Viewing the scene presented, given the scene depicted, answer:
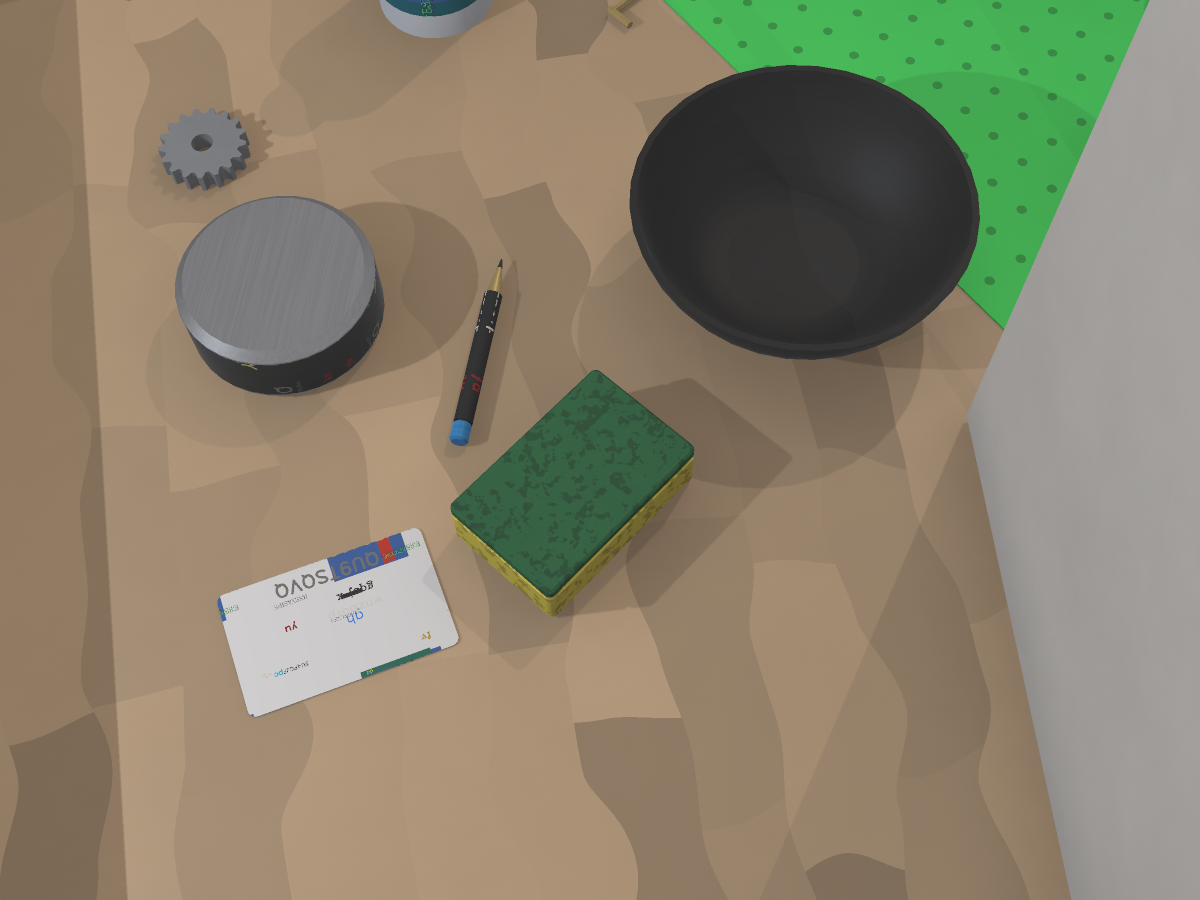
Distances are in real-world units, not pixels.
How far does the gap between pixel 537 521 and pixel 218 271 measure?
6.99 inches

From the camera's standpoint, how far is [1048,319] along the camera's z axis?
511mm

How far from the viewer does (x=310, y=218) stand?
2.084ft

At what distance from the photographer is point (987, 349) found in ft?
2.106

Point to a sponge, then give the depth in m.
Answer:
[573, 491], 0.583 m

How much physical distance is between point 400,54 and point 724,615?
1.070 feet

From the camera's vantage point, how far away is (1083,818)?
1.688ft

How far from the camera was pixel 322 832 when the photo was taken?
0.552m

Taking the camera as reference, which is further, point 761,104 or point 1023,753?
point 761,104

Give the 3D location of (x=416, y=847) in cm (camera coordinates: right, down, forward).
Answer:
(-6.8, 14.8, 54.9)

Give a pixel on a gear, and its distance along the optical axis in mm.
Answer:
(209,161), 682 mm

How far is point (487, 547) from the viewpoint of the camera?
58.2 centimetres

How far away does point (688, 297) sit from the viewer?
2.075 ft

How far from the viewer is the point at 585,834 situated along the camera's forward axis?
1.806 feet

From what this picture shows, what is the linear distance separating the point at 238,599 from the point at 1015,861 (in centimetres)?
31.6

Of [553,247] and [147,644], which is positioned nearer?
[147,644]

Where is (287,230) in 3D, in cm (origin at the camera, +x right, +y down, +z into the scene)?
(-13.4, -9.4, 63.3)

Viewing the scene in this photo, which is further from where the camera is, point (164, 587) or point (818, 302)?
point (818, 302)

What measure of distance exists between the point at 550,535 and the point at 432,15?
0.935ft
